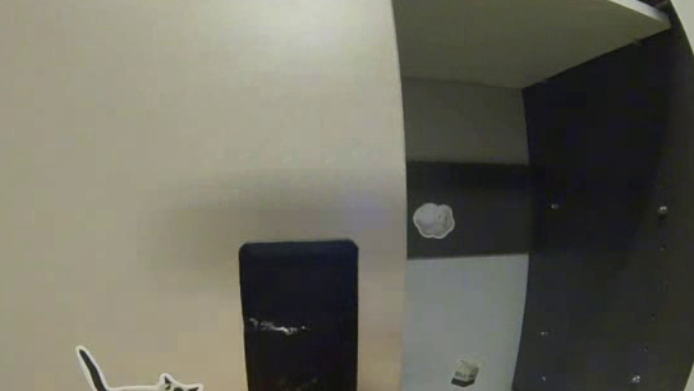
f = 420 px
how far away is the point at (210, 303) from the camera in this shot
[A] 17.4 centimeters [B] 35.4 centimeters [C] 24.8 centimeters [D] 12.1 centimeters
[D] 12.1 centimeters
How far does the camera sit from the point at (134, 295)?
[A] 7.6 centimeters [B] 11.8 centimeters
[B] 11.8 centimeters
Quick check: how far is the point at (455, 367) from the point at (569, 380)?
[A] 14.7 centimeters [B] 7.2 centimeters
[A] 14.7 centimeters
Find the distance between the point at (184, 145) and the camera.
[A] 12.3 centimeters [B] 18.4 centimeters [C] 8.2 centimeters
[A] 12.3 centimeters
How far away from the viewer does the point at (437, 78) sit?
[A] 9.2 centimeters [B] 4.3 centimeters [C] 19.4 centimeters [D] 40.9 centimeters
[D] 40.9 centimeters
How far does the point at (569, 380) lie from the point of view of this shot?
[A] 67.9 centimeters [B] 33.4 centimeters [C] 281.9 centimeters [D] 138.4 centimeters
[B] 33.4 centimeters
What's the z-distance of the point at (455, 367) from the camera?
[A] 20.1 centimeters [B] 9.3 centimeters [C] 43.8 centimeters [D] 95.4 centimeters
[C] 43.8 centimeters
